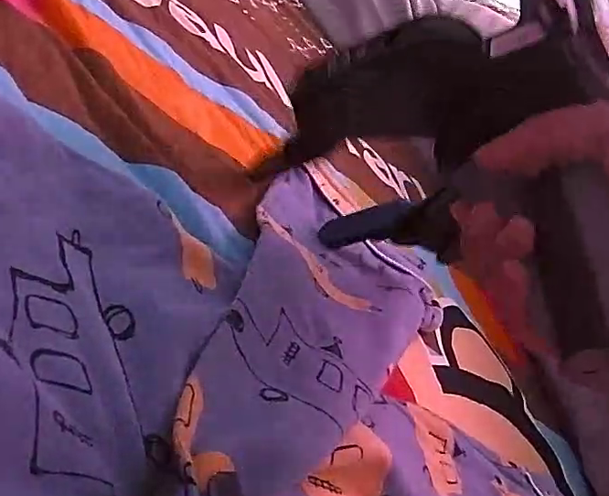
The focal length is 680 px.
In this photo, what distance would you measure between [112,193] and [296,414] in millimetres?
90

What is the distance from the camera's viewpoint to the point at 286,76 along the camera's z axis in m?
0.564

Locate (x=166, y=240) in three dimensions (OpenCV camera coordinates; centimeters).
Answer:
(-4.5, -0.3, 22.2)

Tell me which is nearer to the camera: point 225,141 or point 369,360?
point 369,360

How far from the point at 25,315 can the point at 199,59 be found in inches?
12.07

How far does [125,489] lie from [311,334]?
0.114 metres

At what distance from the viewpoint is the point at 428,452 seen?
30.0cm

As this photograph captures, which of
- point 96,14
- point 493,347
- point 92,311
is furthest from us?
point 493,347

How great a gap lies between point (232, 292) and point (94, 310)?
0.070 meters

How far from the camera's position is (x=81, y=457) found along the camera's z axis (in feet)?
0.449

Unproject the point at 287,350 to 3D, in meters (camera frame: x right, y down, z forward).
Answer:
(-0.006, 0.035, 0.230)

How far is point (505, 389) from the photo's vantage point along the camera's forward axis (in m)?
0.478

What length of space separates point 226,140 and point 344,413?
188 millimetres

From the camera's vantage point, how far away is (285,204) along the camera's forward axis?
1.146 feet

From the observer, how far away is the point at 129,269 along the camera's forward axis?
0.643 feet

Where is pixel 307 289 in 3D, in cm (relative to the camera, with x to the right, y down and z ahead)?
(0.1, 1.6, 27.0)

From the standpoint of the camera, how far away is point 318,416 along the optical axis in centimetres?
21.5

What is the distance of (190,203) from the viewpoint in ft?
0.898

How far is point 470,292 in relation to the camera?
1.886ft

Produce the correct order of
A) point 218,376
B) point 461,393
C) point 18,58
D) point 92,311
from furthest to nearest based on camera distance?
point 461,393, point 18,58, point 218,376, point 92,311

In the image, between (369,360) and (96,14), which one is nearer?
(369,360)

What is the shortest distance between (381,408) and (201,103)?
0.197 metres
